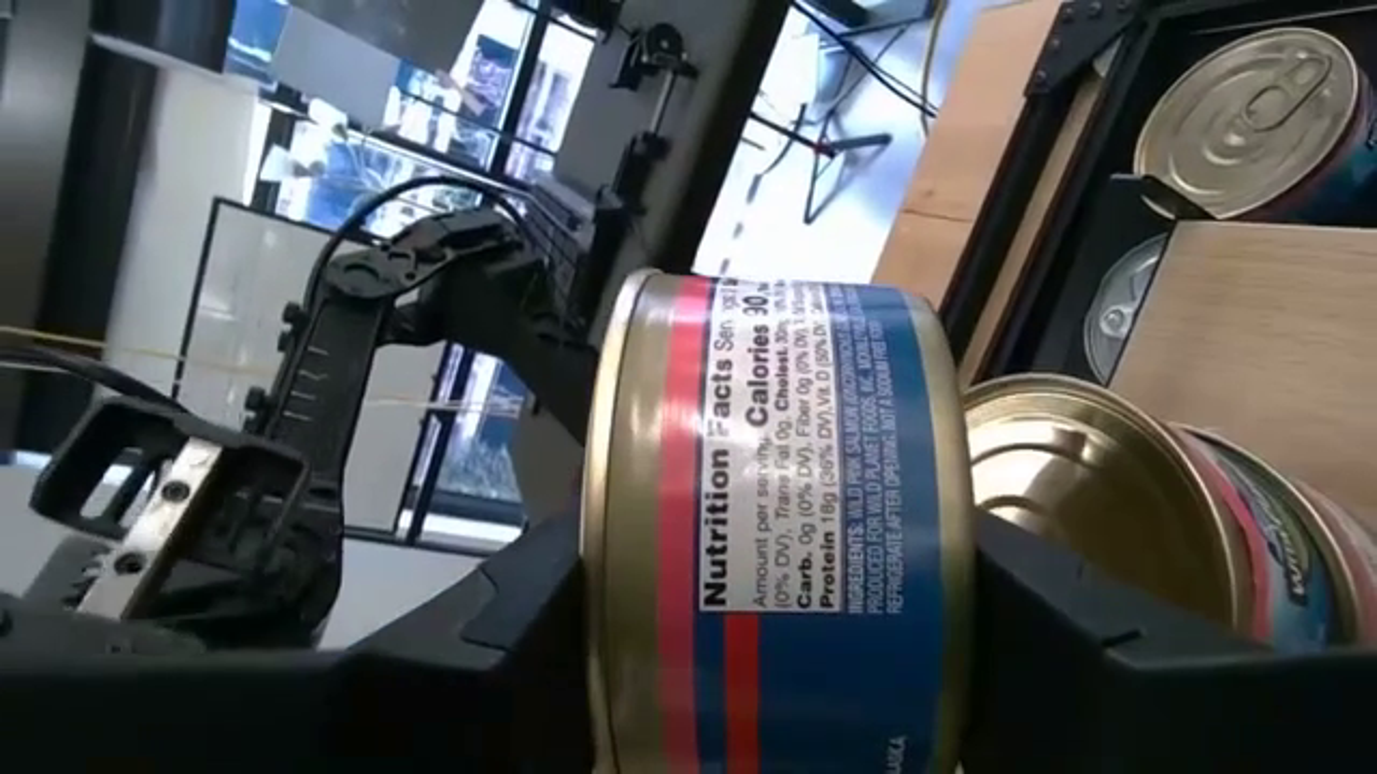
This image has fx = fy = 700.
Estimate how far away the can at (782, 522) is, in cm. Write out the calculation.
Actual size ≈ 4.3 cm
Opposite edges: (584, 522), (971, 522)
Size in pixels = 971 - 584 = 387 px
Depth = focal length * actual size / size in pixels = 700 * 4.3 / 387 = 7.8 cm
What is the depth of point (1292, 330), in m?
0.183
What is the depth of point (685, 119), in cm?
66.6
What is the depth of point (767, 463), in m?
0.078
